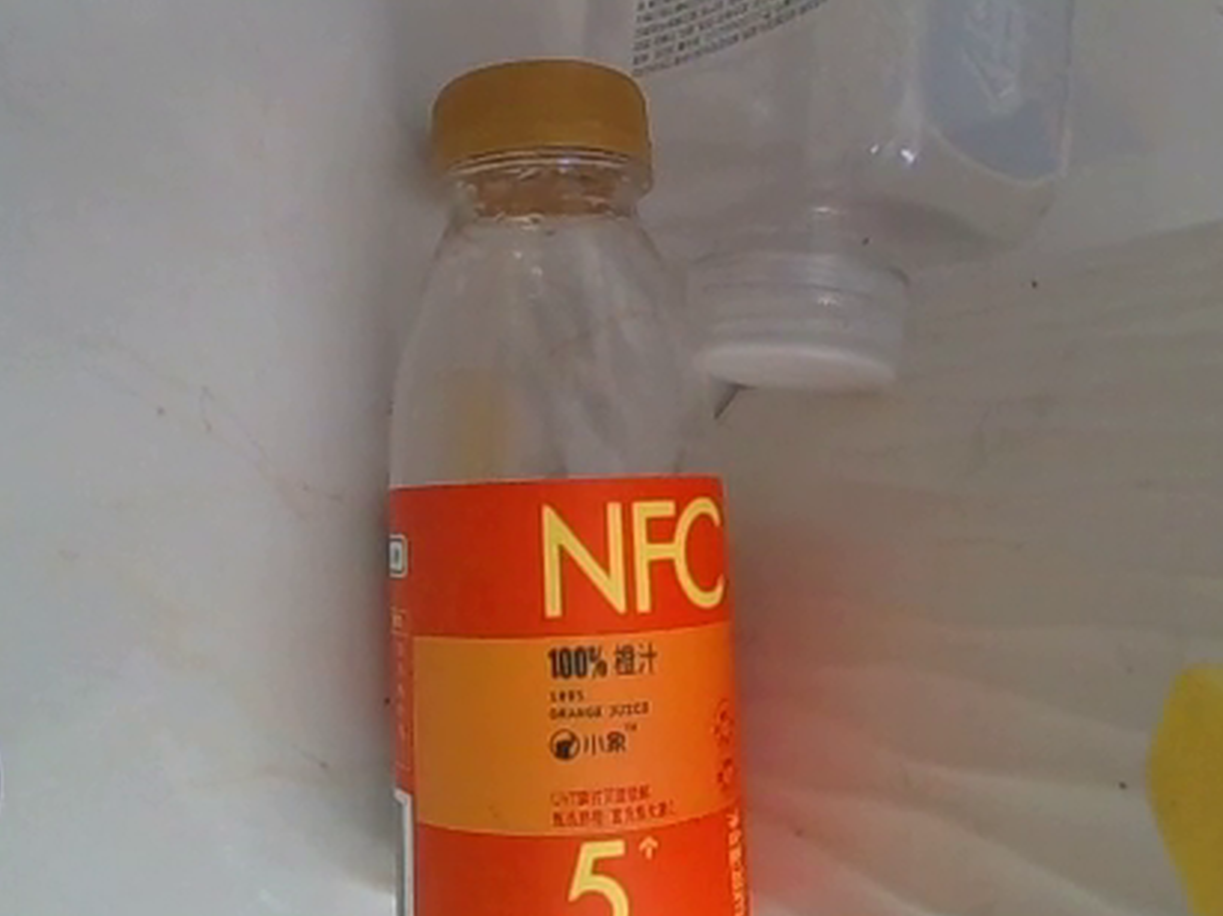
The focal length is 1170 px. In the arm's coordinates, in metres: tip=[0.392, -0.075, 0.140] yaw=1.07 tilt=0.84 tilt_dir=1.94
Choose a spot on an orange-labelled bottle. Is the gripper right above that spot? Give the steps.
Orange-labelled bottle: at (560, 742)
Going straight down, the gripper lands at: (136, 606)
Gap right in the picture ~ 0.046 m
Gap up in the picture ~ -0.017 m
Picture right, in the arm's axes = (cos(yaw), sin(yaw)) = (cos(1.07), sin(1.07)) = (0.480, 0.877)
Picture up, in the arm's axes = (-sin(yaw), cos(yaw)) = (-0.877, 0.480)
Move = gap right * picture right + gap up * picture up = 0.046 * (0.480, 0.877) + (-0.017) * (-0.877, 0.480) = (0.037, 0.032) m
Target = tip + move = (0.392, -0.075) + (0.037, 0.032) = (0.429, -0.043) m
Length of the move = sqrt(0.037**2 + 0.032**2) = 0.049 m
Lined up (within 0.02 m)? 0.049 >= 0.02, so no
